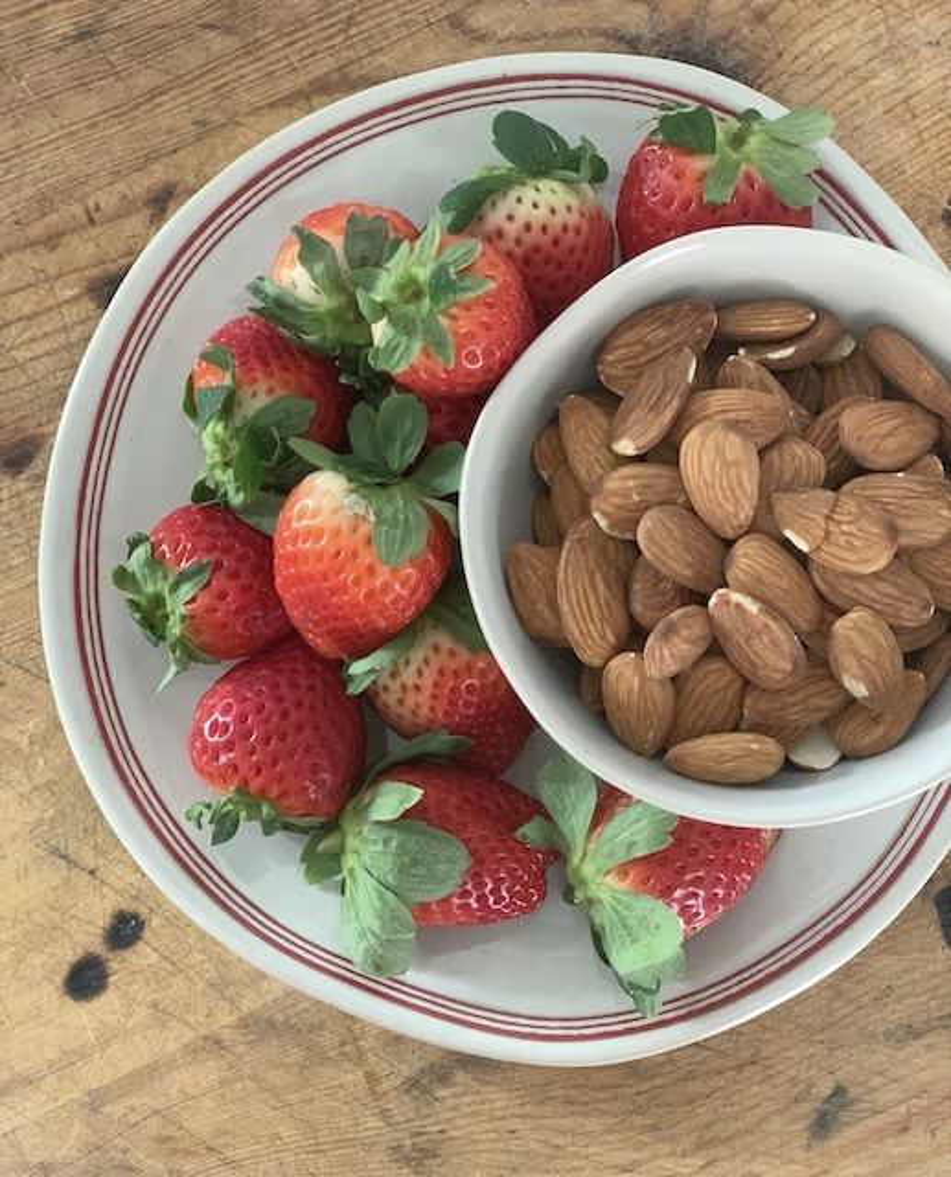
Q1. Looking at the picture, what's the actual width of the red strawberry at (366, 532)? Tell me briefly.
A1. Maybe 3.1 cm.

Q2. Could you tell me the width of the almond at (591, 600)? Tell me briefly.
A2. Around 1.2 cm, I'd say.

Q3. Check which is bigger: the almond at (591, 600) or the red strawberry at (366, 532). Tell me briefly.
A3. Probably the red strawberry.

Q4. From the camera, how far is the red strawberry at (366, 532)? Tell me briefly.
A4. Somewhere near 34.5 cm.

